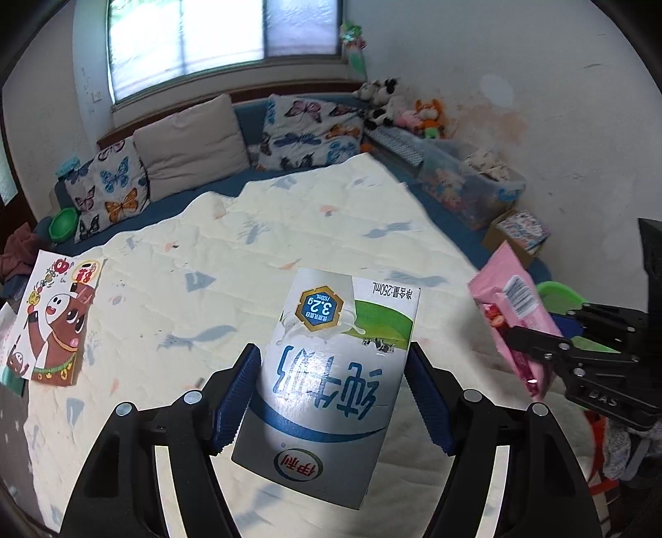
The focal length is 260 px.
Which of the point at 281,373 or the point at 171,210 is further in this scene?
the point at 171,210

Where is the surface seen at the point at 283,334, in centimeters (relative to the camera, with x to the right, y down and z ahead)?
(-2.1, 2.4, 11.2)

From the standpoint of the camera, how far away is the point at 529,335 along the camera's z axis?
5.20 inches

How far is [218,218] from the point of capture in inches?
15.88

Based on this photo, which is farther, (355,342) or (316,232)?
(316,232)

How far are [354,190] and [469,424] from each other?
45.0cm

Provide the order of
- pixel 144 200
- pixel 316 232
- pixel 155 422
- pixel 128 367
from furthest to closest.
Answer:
pixel 144 200, pixel 316 232, pixel 128 367, pixel 155 422

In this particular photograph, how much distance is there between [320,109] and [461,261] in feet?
4.32

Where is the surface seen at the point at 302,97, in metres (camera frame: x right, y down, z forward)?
(-0.167, -1.128, 1.261)

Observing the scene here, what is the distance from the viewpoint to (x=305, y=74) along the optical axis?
159.2 centimetres

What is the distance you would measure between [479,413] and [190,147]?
1.48 m

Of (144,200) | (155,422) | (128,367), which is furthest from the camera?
(144,200)

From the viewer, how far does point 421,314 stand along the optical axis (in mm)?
286

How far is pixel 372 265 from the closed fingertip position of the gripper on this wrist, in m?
0.22

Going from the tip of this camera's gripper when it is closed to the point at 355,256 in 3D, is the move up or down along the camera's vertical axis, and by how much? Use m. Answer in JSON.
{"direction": "up", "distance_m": 0.070}

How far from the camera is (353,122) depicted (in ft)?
4.25

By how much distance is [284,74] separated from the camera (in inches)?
60.78

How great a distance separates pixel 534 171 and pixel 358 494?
118.6 centimetres

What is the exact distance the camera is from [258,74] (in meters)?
1.47

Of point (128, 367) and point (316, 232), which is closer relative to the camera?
point (128, 367)

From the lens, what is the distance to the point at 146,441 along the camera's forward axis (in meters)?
0.06

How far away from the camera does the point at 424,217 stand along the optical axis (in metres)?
0.41

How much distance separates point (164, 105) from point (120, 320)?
2065mm

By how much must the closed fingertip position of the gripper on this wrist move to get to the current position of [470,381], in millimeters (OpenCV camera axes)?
(150, 72, 97)

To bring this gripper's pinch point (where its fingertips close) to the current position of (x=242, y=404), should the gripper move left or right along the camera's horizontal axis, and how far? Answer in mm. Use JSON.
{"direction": "left", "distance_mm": 33}

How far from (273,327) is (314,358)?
0.18m

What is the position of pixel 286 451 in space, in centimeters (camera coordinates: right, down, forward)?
(-1.8, 6.9, 8.6)
